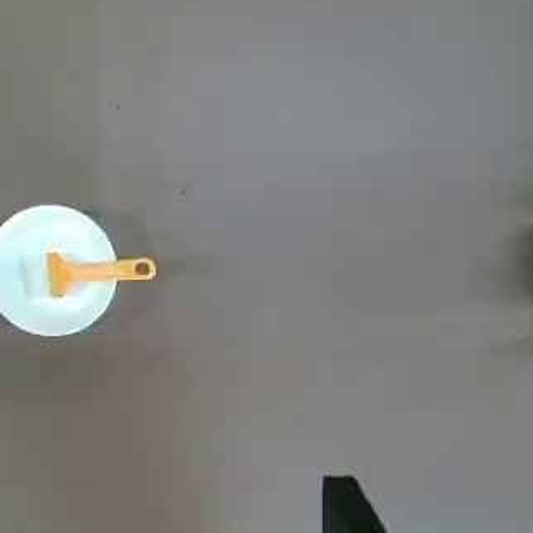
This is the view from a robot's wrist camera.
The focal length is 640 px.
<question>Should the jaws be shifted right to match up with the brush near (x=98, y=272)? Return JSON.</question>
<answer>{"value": false}</answer>
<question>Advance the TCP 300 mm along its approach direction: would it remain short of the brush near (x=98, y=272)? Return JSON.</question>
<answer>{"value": true}</answer>
